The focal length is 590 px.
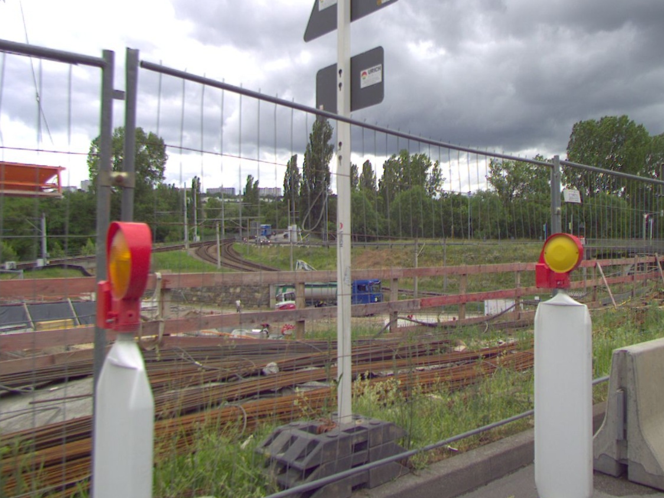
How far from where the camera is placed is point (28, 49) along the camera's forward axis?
6.52ft

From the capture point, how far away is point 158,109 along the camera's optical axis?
2398mm

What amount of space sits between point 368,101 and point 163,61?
59.8 inches

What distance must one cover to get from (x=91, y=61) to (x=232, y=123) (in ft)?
1.93

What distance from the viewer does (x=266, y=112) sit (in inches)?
105

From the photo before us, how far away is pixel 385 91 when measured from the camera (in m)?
3.36

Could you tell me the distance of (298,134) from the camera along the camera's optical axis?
9.23 ft

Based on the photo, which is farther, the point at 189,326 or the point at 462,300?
the point at 462,300

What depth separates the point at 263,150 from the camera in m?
2.68

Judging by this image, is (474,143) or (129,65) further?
(474,143)

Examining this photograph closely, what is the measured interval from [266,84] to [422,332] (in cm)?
633

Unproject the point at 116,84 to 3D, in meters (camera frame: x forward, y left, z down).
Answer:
(2.18, 0.79, -0.58)

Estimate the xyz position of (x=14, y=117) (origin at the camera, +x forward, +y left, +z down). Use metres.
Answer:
(1.96, 1.04, -0.42)

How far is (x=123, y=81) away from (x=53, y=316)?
51.2 metres

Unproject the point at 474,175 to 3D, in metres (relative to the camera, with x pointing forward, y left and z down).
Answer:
(3.84, -0.94, -0.47)

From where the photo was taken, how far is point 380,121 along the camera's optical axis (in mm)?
3214

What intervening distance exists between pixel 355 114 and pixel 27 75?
1.97 metres

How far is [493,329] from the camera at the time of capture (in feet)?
29.3

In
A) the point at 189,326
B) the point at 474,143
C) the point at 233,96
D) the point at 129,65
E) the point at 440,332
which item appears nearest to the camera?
the point at 129,65

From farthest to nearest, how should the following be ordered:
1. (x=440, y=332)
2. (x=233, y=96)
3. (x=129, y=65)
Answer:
(x=440, y=332) > (x=233, y=96) > (x=129, y=65)

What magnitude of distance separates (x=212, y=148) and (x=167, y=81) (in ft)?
1.15

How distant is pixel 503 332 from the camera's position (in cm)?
899

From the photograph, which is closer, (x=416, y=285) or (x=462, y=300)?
(x=416, y=285)
